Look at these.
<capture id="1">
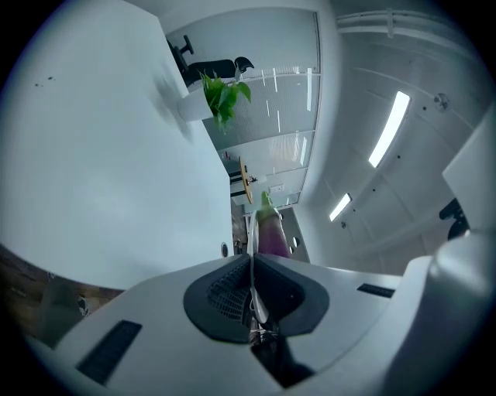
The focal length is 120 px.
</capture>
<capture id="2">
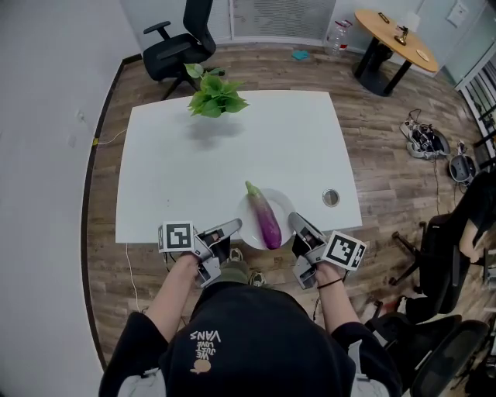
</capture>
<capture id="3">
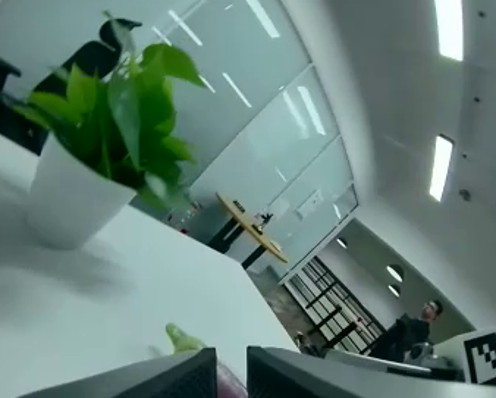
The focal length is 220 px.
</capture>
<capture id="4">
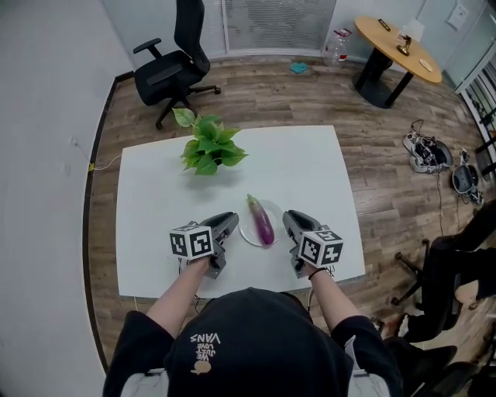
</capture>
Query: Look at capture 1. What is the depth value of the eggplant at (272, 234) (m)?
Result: Looks like 0.13 meters.
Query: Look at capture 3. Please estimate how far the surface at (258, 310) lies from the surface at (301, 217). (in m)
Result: 3.14 meters
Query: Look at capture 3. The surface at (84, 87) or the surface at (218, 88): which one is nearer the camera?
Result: the surface at (84, 87)
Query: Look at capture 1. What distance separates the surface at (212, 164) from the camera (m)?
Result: Depth: 0.51 meters.
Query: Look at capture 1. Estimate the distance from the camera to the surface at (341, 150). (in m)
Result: That's 2.49 meters.
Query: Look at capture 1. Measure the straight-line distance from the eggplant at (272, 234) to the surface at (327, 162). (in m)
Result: Estimated: 3.64 meters.
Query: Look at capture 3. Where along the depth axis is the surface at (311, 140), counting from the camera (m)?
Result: 2.76 meters, roughly.
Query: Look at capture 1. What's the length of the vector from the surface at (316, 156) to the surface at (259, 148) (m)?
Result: My estimate is 1.53 meters.
